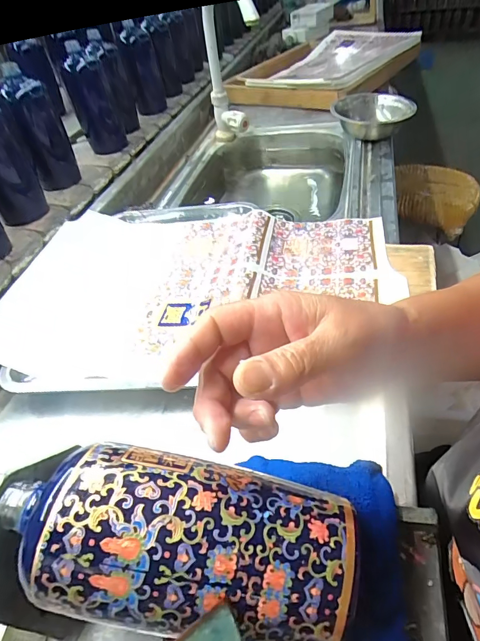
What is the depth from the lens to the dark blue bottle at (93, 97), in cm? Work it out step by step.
Opposite edges: (70, 40), (112, 153)
True size across the view: about 24.8 cm
Size in pixels = sqrt((112 - 70)^2 + (153 - 40)^2) = 121 px
Focal length: about 400 px
Distance from the camera = focal length * true size / size in pixels = 400 * 24.8 / 121 = 82.0 cm
